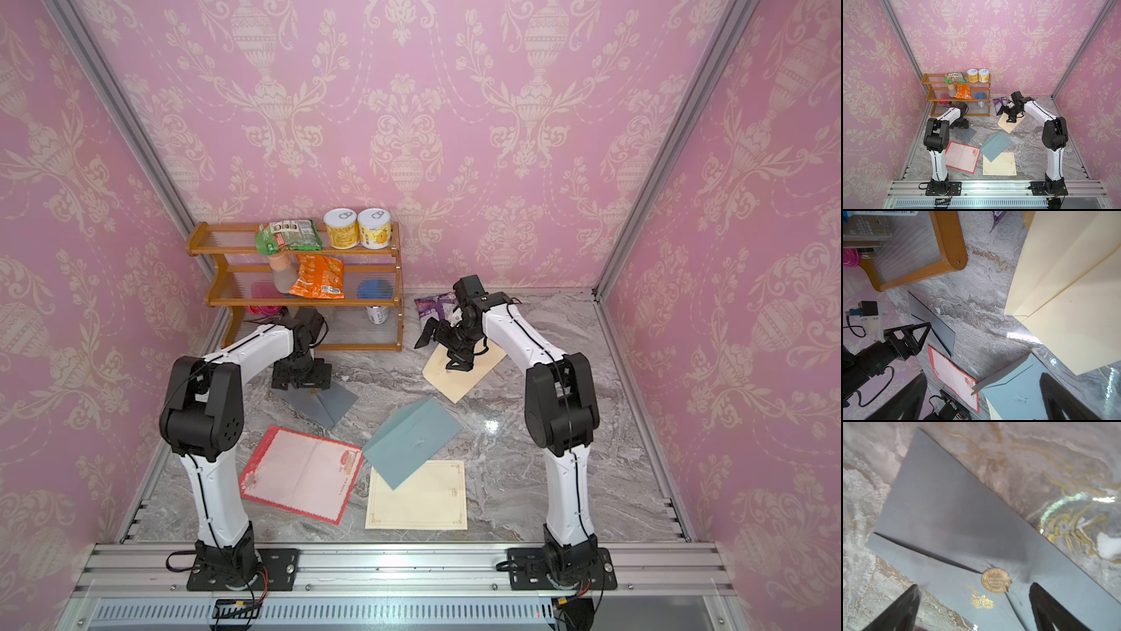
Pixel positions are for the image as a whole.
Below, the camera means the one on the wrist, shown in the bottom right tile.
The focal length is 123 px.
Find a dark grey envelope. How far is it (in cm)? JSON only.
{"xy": [953, 516], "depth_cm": 9.8}
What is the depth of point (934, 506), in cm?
9.8
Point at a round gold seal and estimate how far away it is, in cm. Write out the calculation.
Pixel: (996, 581)
Edges: (982, 575), (1010, 585)
Size in pixels = √((1010 - 982)² + (585 - 575)²) = 30 px
Actual size ≈ 2.6 cm
Depth = focal length × actual size / size in pixels = 123 × 2.6 / 30 = 10.7 cm
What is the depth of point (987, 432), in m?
0.077
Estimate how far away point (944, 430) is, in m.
0.080
